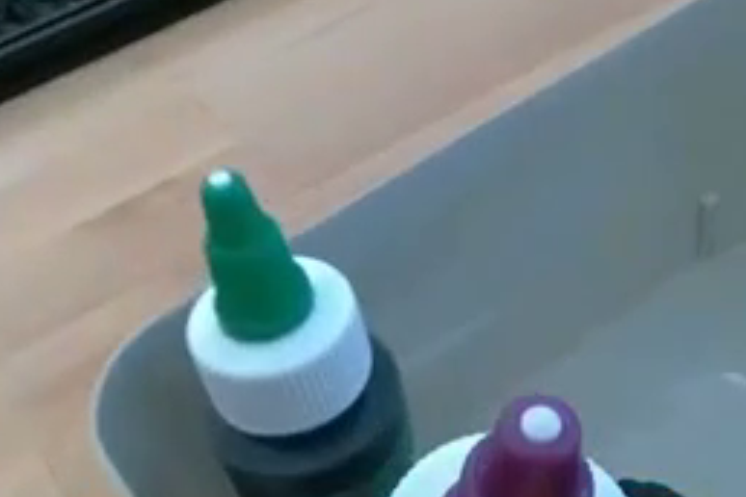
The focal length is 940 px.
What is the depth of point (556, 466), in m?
0.075
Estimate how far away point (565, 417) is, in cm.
7.6
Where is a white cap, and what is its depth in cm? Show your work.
Position in the image: (284, 382)
Endpoints: (200, 381), (363, 323)
Span in the image = sqrt((363 - 200)**2 + (381 - 323)**2) = 173 px
Actual span ~ 2.6 cm
Depth = focal length * actual span / span in the image = 940 * 2.6 / 173 = 14.1 cm
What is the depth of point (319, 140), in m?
0.354
